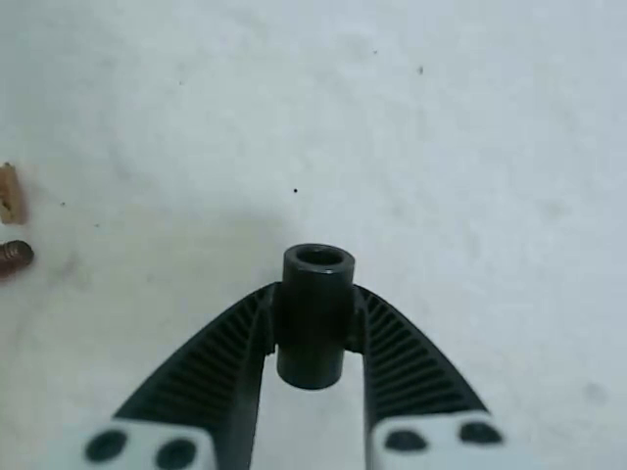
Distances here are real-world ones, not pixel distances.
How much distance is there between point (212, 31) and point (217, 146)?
0.03m

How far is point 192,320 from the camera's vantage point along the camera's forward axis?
151 mm

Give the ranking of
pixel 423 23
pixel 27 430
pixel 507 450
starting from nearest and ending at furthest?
pixel 507 450
pixel 423 23
pixel 27 430

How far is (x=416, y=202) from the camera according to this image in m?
0.14

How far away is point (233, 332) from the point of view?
108 millimetres

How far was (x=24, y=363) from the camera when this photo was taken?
15.6 cm

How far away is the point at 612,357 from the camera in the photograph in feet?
0.50

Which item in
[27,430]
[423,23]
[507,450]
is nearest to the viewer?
[507,450]

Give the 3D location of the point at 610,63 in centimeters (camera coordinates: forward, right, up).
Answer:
(12.8, 8.4, 5.0)

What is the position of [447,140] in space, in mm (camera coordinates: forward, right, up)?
(134, 38, 29)

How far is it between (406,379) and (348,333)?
3.3 cm

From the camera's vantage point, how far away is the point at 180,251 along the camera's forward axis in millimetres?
145

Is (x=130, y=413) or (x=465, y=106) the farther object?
(x=465, y=106)

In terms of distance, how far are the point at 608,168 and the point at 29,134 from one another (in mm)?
178

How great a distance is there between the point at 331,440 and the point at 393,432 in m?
0.10

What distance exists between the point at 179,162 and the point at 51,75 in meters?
0.04

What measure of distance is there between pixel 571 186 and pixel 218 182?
11.0 cm

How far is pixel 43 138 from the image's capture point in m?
0.14

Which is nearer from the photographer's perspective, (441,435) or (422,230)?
(441,435)

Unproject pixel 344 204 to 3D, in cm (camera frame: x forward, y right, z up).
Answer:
(14.0, 0.7, 1.0)

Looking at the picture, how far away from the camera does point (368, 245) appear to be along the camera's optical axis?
14.3cm

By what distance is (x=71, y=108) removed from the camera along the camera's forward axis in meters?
0.13
